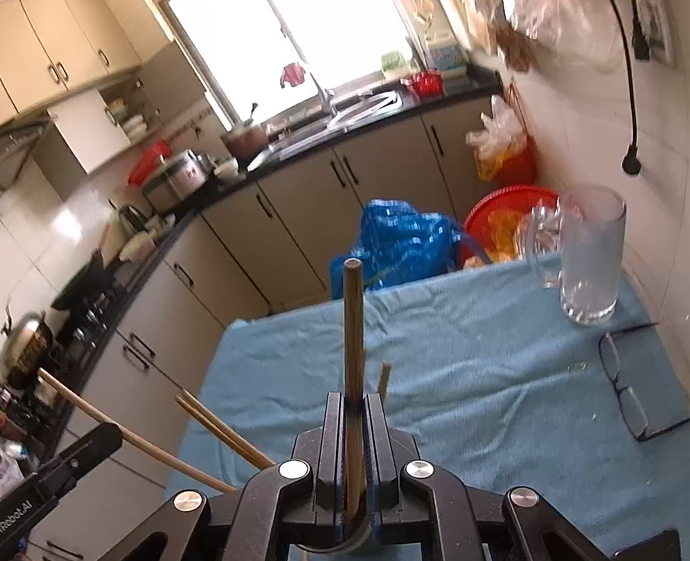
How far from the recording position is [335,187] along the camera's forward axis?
1.39 m

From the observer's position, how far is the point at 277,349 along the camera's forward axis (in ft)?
1.79

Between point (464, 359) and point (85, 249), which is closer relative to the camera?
point (464, 359)

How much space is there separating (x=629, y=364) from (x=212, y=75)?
214.9cm

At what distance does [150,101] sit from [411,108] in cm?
155.3

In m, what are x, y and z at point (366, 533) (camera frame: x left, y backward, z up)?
(-0.017, -0.210, -0.196)

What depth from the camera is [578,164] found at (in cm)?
64.0

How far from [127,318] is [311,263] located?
3.006 feet

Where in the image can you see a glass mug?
(589,259)

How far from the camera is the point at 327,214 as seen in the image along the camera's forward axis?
147.5 cm

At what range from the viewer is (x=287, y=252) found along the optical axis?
1.64m

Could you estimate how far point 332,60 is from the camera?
5.091 ft

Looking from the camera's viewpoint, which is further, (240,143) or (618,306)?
(240,143)

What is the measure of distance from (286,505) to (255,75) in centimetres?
204.9

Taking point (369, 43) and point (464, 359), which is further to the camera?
point (369, 43)

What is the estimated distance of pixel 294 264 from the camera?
1.68 m

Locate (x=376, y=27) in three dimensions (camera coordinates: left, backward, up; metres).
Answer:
(-0.157, -1.402, 1.328)

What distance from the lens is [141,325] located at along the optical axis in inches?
41.96
